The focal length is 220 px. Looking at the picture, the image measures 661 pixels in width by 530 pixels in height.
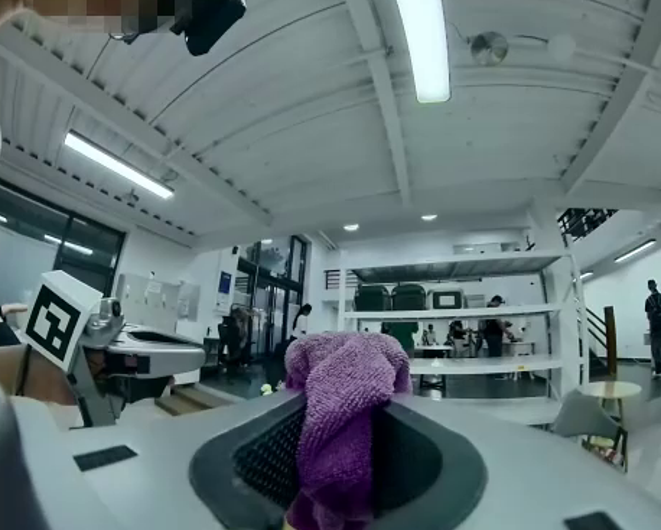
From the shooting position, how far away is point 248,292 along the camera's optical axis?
230.17 inches

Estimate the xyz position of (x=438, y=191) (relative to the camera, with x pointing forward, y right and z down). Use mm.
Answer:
(2414, 1279, -901)

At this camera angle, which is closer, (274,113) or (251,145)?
(274,113)

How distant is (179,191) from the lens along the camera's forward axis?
2.717 metres

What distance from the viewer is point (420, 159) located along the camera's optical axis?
203.2 cm

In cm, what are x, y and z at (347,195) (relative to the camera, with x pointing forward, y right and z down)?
(274.4, 20.8, -88.8)

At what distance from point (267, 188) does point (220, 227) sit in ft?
5.651

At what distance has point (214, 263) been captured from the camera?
15.565ft

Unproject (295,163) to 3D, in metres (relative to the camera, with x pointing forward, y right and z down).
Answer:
(2.249, -0.381, -1.086)

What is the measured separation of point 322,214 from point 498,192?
2236 millimetres

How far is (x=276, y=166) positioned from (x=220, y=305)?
368.9 cm

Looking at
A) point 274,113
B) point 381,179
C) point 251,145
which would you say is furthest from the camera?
point 381,179

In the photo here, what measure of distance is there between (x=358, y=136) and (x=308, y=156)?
56.5 cm

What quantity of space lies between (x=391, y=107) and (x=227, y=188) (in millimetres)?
2099

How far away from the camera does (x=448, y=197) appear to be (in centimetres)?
235.9

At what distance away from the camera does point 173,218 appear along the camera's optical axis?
3473 mm

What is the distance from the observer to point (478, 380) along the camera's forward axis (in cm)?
365.8

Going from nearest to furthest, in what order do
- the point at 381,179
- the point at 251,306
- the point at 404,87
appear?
the point at 404,87, the point at 381,179, the point at 251,306

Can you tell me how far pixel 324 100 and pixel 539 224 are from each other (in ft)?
8.106

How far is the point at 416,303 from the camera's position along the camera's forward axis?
175.9 centimetres

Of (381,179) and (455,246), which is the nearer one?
(381,179)

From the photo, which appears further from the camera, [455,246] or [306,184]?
[455,246]

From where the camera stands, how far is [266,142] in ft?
6.404
